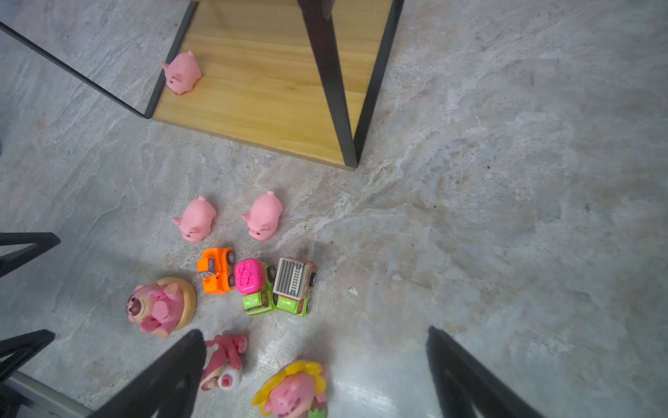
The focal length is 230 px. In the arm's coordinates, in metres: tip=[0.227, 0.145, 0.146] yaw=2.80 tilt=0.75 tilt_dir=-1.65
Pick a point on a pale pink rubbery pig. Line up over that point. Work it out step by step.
Pale pink rubbery pig: at (261, 219)
Where the gripper would land: (347, 301)
Error right in the picture ≈ -0.080 m
Error up in the picture ≈ 0.072 m
Picture right, in the arm's axes = (cos(yaw), sin(yaw)) = (cos(2.80), sin(2.80)) = (-0.942, 0.335)
Picture up, in the arm's axes = (-sin(yaw), cos(yaw)) = (-0.335, -0.942)
Move = error right × picture right + error up × picture up = -0.080 × (-0.942, 0.335) + 0.072 × (-0.335, -0.942) = (0.051, -0.095) m
New position = tip + move = (0.227, 0.145) + (0.051, -0.095) = (0.278, 0.050) m
Length of the move = √(0.051² + (-0.095)²) = 0.108 m
Lined up already (within 0.02 m)? 0.108 ≥ 0.02, so no
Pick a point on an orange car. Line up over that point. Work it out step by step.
Orange car: at (216, 262)
Where the gripper would land: (347, 301)
Error right in the picture ≈ -0.128 m
Error up in the picture ≈ 0.035 m
Picture right, in the arm's axes = (cos(yaw), sin(yaw)) = (cos(2.80), sin(2.80)) = (-0.942, 0.335)
Picture up, in the arm's axes = (-sin(yaw), cos(yaw)) = (-0.335, -0.942)
Move = error right × picture right + error up × picture up = -0.128 × (-0.942, 0.335) + 0.035 × (-0.335, -0.942) = (0.109, -0.076) m
New position = tip + move = (0.227, 0.145) + (0.109, -0.076) = (0.336, 0.069) m
Length of the move = √(0.109² + (-0.076)²) = 0.133 m
Lined up already (within 0.02 m)? 0.133 ≥ 0.02, so no
